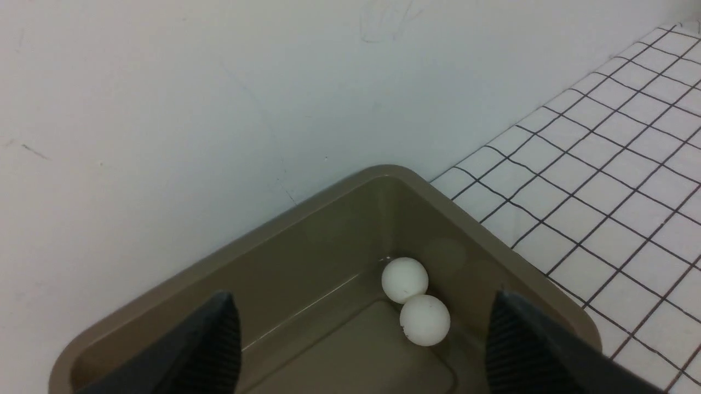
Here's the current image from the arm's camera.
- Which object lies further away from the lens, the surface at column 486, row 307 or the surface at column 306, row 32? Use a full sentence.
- Comparing the surface at column 486, row 307 with the surface at column 306, row 32, the object at greater depth is the surface at column 486, row 307.
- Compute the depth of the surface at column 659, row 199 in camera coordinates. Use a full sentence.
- The surface at column 659, row 199 lies at roughly 484 mm from the camera.
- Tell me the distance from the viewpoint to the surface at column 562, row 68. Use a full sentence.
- The range from the camera to the surface at column 562, row 68 is 574 mm.
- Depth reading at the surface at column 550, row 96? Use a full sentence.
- The image puts the surface at column 550, row 96 at a depth of 593 mm.
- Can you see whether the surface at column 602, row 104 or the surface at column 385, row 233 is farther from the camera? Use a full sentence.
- As for the surface at column 602, row 104 and the surface at column 385, row 233, the farther away is the surface at column 602, row 104.
